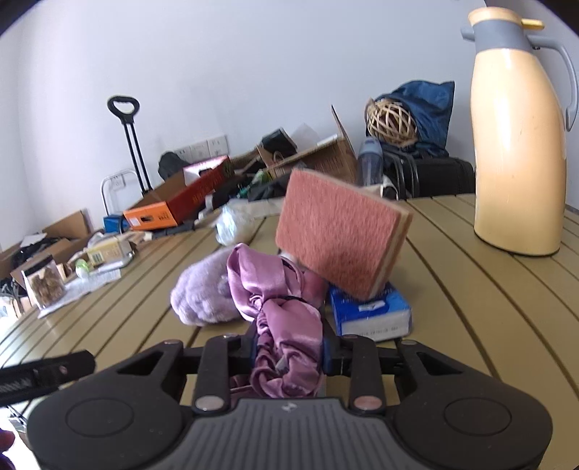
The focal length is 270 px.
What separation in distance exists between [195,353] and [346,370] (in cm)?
5.4

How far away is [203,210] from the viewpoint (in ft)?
2.34

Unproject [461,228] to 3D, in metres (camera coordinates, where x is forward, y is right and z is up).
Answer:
(0.342, 0.253, 0.047)

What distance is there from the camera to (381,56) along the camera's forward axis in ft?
2.74

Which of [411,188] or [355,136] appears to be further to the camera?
[355,136]

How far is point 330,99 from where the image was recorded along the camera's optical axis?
0.95m

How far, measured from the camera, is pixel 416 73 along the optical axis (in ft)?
2.76

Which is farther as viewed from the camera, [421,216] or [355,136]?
[355,136]

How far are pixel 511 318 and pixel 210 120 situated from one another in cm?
120.6

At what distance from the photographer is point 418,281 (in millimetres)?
252

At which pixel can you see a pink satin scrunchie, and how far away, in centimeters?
[285, 325], 11.4 centimeters

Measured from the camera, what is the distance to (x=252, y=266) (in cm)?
14.4

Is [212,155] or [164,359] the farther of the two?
[212,155]

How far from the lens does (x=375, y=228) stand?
175 mm

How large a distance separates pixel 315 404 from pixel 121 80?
1.56m

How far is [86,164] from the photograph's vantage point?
3.677 feet

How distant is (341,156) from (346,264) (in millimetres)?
564

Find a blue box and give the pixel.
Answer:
(368, 312)

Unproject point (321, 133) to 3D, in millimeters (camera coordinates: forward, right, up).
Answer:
(1010, 122, 519)

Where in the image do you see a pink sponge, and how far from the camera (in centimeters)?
(340,235), 19.2 centimeters

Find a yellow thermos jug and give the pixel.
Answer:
[517,137]
